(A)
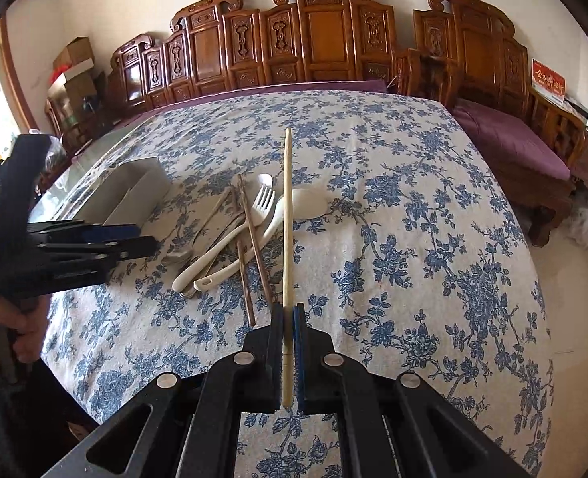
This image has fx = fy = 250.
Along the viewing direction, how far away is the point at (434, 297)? 190 mm.
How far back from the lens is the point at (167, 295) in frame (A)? 226 mm.
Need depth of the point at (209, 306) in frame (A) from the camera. 214 mm.
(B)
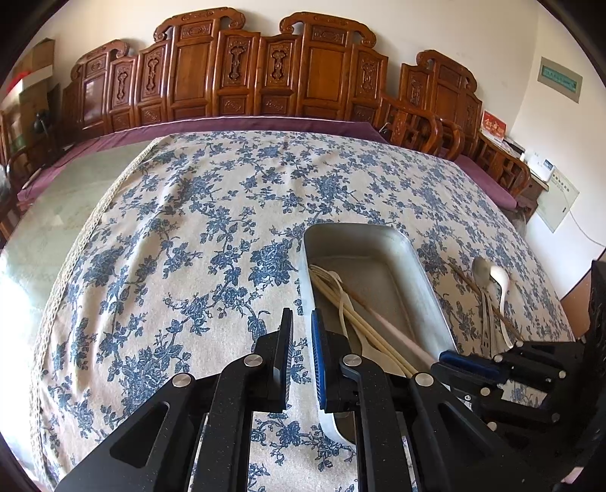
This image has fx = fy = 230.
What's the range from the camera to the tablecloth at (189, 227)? 290 mm.
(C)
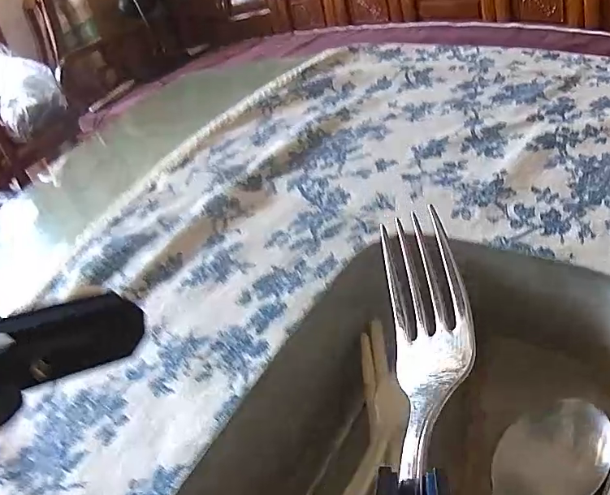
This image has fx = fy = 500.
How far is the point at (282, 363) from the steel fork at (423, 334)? 57 mm.
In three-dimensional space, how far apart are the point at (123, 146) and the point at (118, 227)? 271 mm.
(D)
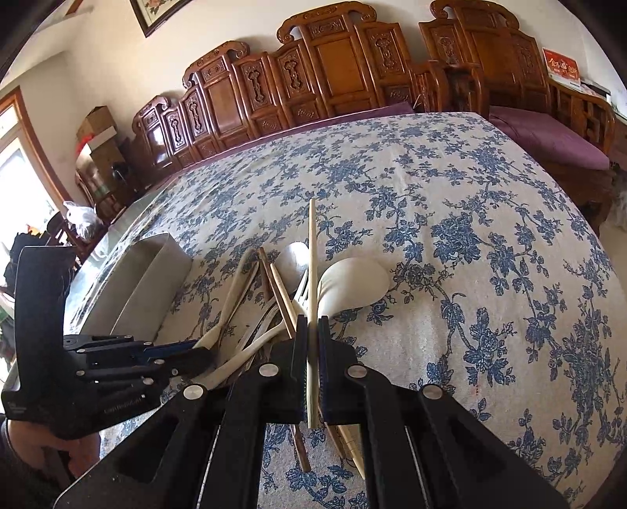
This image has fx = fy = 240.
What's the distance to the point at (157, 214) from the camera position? 538 mm.
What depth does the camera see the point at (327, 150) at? 428 mm.
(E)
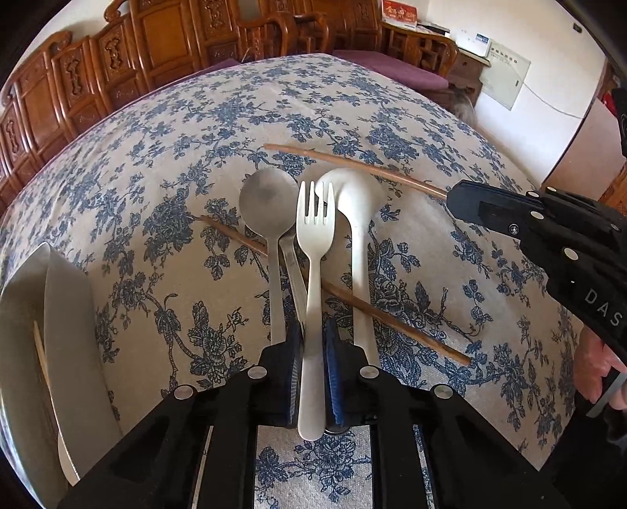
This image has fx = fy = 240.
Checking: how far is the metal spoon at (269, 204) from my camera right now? 163 mm.
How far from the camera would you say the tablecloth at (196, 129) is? 237 mm.
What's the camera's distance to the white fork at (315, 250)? 149 mm.
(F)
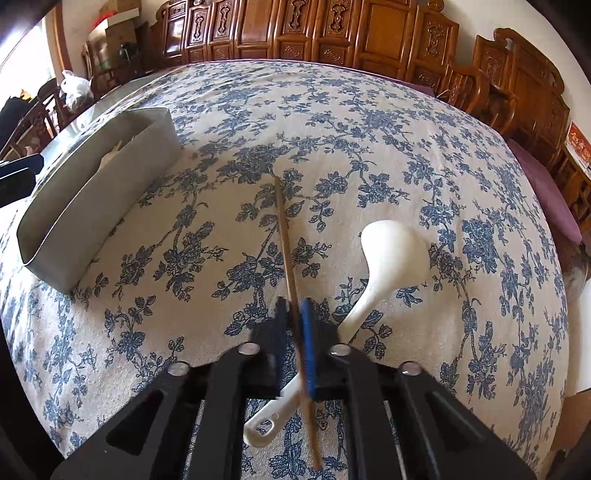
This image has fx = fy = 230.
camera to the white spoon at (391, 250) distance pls 125 mm.
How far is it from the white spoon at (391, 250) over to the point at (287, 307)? 68 mm.
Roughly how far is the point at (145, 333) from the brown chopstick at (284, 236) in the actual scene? 116 mm.
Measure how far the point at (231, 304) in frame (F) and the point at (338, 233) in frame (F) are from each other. 87 mm.
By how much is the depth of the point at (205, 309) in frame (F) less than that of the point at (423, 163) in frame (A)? 196 mm.
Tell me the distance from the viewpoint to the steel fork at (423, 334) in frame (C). 148 mm.
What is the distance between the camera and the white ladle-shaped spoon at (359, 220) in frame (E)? 149 mm.
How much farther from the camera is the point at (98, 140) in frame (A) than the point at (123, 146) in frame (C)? 137 mm.
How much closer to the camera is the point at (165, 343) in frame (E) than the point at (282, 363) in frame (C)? 56 mm.
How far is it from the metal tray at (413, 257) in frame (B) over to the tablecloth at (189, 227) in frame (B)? 283 mm.
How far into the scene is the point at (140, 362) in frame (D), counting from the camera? 143 mm.
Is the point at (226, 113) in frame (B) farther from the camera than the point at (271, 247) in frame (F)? Yes.
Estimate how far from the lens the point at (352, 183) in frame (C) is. 365 mm.
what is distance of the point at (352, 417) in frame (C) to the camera 207 mm.
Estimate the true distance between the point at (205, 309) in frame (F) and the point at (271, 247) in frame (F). 60 mm.
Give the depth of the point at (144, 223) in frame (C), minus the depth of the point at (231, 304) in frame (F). 302 mm.
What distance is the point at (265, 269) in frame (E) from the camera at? 150 mm.
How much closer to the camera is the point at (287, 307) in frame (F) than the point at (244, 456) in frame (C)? 50 mm.
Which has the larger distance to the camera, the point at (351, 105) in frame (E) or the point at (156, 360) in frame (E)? The point at (351, 105) in frame (E).
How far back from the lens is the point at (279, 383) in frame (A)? 71 mm.
